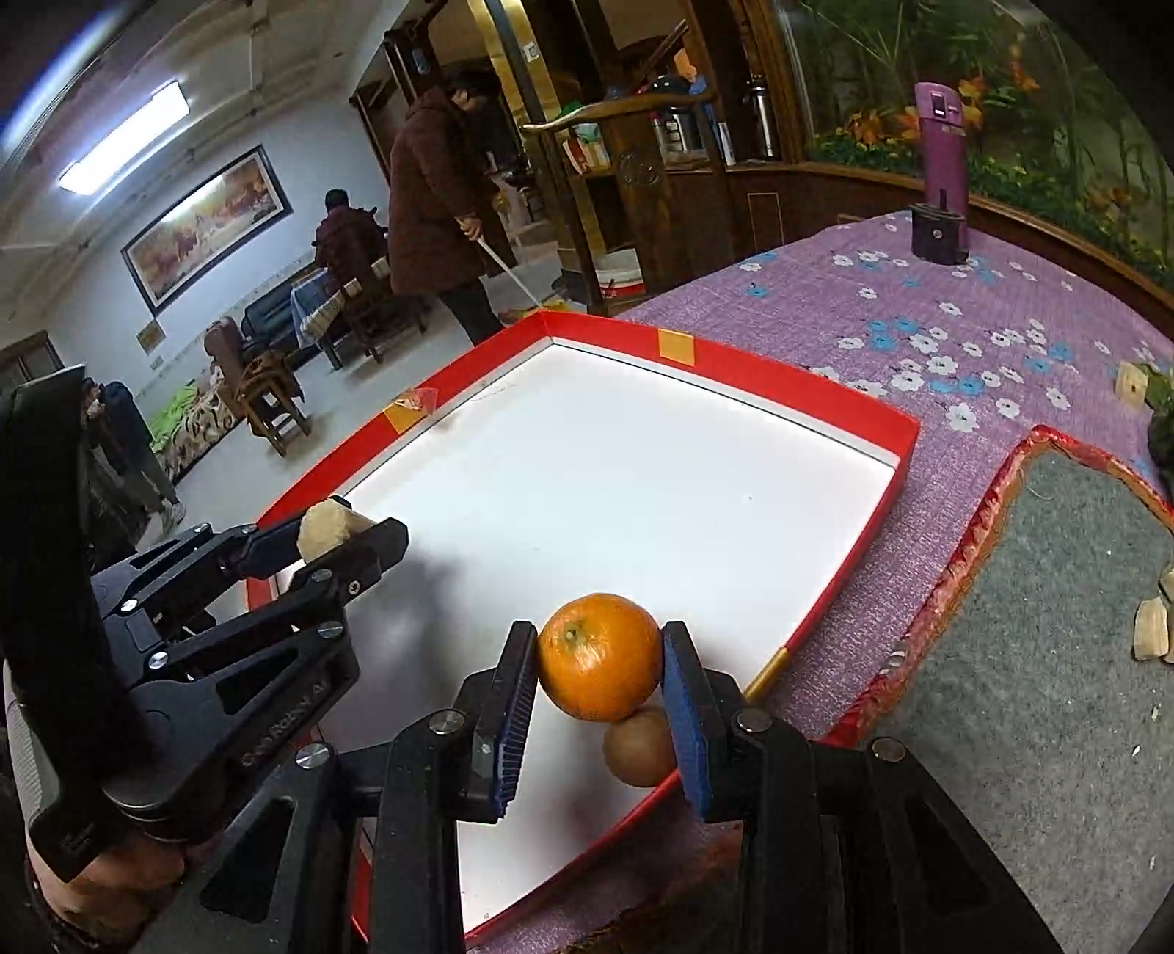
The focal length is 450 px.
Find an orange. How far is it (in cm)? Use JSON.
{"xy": [601, 660], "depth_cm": 10.2}
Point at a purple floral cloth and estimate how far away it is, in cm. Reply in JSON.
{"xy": [850, 296], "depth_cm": 29.6}
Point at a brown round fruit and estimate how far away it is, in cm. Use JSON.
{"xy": [637, 746], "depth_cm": 10.6}
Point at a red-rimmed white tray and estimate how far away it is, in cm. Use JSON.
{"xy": [715, 485], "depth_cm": 18.3}
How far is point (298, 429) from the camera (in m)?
2.378
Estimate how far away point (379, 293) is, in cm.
245.3
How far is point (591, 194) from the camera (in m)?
1.676
